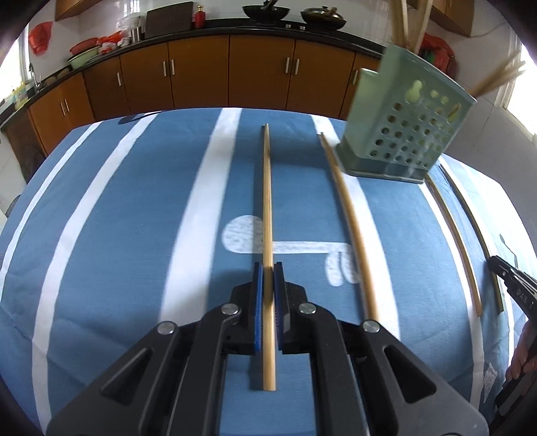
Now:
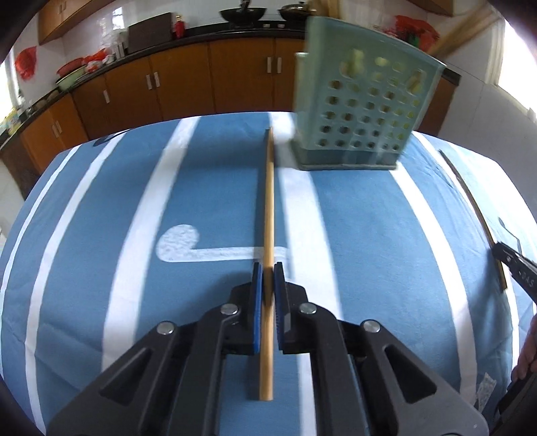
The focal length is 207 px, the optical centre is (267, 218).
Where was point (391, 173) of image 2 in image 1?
[419, 186]
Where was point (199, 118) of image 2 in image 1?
[240, 110]
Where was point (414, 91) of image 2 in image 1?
[450, 119]
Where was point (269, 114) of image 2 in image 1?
[311, 117]
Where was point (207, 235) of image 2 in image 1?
[277, 228]
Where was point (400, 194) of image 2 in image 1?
[427, 205]
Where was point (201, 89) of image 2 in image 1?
[217, 81]
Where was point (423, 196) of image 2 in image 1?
[443, 209]
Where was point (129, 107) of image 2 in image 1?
[140, 92]
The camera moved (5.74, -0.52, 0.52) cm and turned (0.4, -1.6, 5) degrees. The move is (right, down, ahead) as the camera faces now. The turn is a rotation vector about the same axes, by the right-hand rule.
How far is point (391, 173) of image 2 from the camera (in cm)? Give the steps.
Match in image 1: (419, 186)
Lens distortion: too large to triangulate
Estimated depth ≈ 20.6 cm
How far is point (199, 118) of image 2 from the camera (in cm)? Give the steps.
Match in image 1: (240, 110)
Lens distortion: too large to triangulate
Estimated depth ≈ 27.1 cm
